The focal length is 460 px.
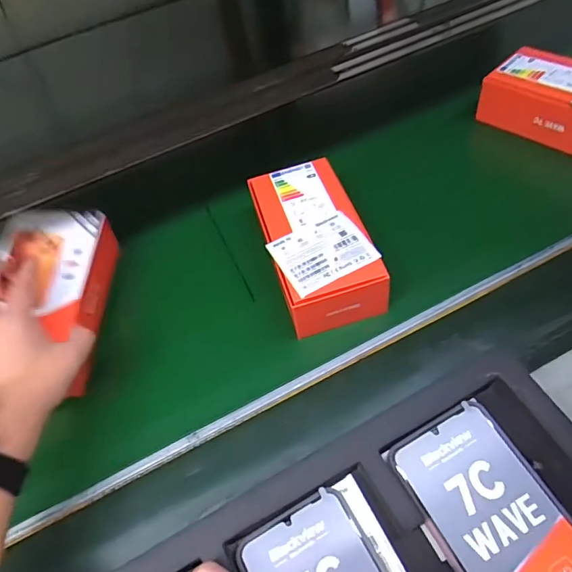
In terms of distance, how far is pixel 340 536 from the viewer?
29.4cm

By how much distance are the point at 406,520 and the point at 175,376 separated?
0.25 meters

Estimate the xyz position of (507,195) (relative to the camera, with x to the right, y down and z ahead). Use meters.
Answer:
(0.307, -0.125, 0.641)

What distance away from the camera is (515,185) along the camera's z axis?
0.63 metres

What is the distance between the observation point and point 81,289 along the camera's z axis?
1.430 ft

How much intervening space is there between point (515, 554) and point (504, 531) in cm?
1.3

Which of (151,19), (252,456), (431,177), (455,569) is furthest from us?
(151,19)

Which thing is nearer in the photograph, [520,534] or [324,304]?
[520,534]

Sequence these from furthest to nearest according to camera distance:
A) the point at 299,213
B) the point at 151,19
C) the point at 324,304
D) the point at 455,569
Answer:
1. the point at 151,19
2. the point at 299,213
3. the point at 324,304
4. the point at 455,569

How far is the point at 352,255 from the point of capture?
1.394 ft

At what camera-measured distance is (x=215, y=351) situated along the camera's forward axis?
45.8cm

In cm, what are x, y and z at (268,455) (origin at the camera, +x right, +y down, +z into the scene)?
(-1.4, 13.9, 38.0)

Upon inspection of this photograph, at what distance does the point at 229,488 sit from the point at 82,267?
24.8 cm

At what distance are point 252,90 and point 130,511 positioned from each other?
59.7cm

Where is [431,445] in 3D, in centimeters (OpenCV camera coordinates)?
(9.9, 10.9, 31.7)

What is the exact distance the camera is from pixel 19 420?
0.32 metres

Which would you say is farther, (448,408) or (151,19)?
(151,19)

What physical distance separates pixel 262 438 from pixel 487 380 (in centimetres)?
18.5

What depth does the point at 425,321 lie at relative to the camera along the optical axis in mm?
444

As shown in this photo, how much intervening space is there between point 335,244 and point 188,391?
199 mm

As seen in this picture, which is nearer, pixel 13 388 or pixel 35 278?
pixel 13 388

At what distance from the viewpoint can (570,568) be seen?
0.27 meters

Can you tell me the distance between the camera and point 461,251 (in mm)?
704
